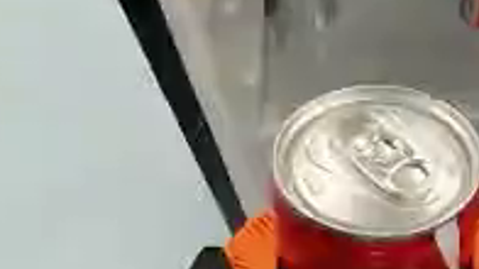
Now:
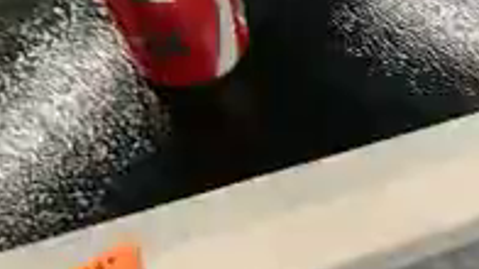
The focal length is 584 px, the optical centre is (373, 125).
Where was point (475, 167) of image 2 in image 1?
out of view
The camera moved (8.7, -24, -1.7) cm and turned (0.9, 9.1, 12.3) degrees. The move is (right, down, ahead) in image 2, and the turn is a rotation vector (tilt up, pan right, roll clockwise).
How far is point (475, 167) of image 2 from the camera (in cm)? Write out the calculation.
Match in image 1: out of view, so can't triangulate
Estimated depth ≈ 25.7 cm
